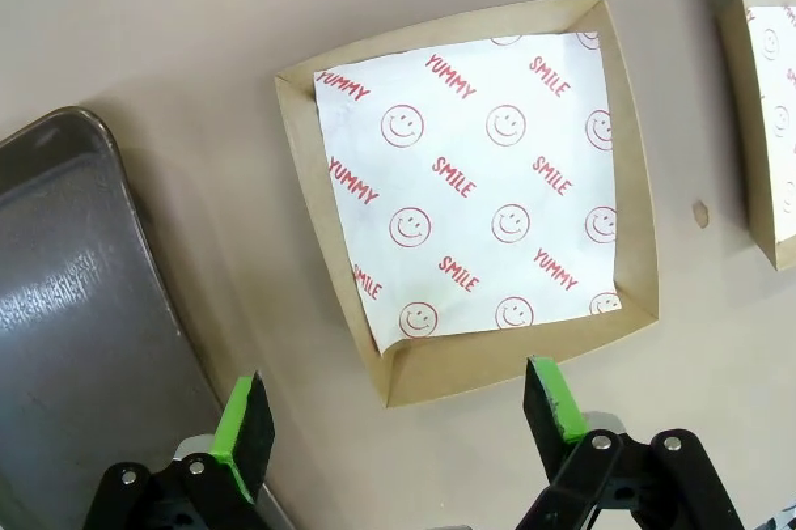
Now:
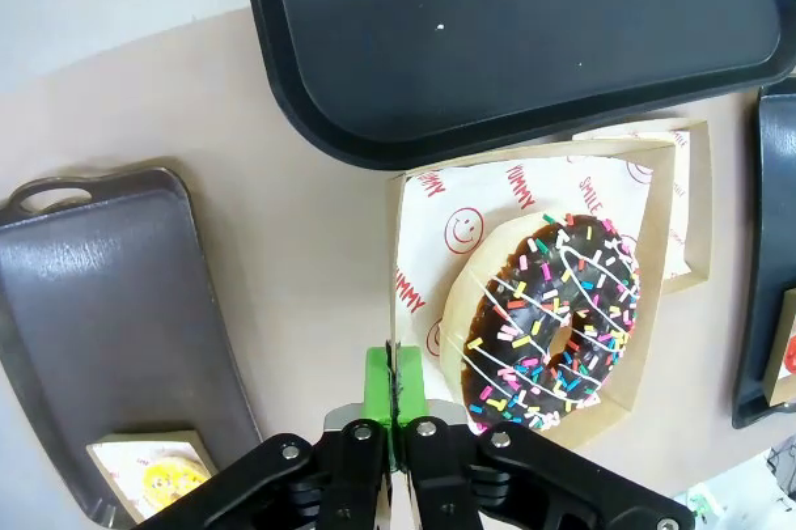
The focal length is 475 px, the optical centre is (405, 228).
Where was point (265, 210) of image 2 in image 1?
[252, 162]
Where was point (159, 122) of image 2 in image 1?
[74, 49]
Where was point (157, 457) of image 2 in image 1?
out of view
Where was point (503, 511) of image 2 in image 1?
on the gripper
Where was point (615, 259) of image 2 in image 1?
moved
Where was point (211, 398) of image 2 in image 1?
hidden
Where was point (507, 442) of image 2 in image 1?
on the gripper
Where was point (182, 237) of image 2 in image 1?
[123, 230]
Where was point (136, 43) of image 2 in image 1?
out of view
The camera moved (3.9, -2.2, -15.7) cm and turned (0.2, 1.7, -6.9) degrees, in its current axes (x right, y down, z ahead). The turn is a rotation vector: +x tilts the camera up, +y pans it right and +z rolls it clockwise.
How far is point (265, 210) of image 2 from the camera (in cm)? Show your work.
Match in image 1: (252, 162)
Lens distortion: small
Corrected for the turn = (252, 162) rotated by (-0.2, -1.7, 6.9) degrees = (245, 144)
Shift in y = 144 - 210 = -66 px
Pixels from centre = 144 - 228 = -84 px
Depth = (focal length × move down - pixels from centre × move ahead) / shift = (475 × (-2.2) - (-84) × (-15.7)) / (-66) = (-1045 - 1318.8) / (-66) = -2363.8 / (-66) = 35.8 cm
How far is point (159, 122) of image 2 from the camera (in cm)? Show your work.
Match in image 1: (74, 49)
Lens distortion: too large to triangulate
Estimated depth ≈ 33.2 cm
